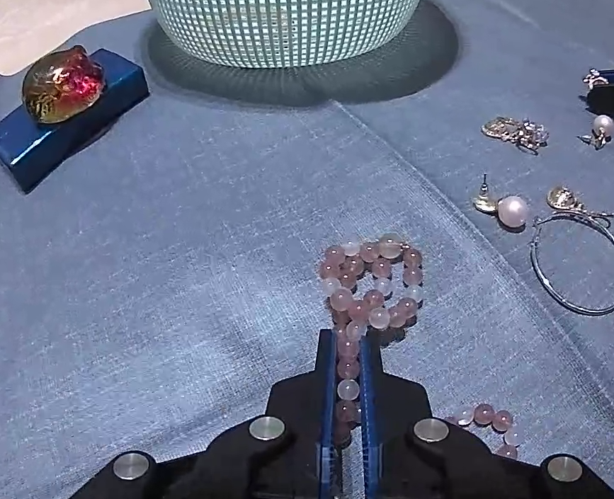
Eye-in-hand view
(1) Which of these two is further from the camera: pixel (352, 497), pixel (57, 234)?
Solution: Pixel (57, 234) is more distant.
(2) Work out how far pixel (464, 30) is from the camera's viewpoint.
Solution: It's roughly 26.1cm from the lens.
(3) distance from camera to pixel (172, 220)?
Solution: Looks like 16.7cm.
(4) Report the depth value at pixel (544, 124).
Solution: Depth: 19.6cm.
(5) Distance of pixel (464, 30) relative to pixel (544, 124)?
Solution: Somewhere around 11.0cm.
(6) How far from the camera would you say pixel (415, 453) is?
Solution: 7.4cm or so.
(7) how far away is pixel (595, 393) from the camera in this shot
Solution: Somewhere near 11.8cm.
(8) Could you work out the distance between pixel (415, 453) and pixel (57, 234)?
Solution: It's about 16.5cm.
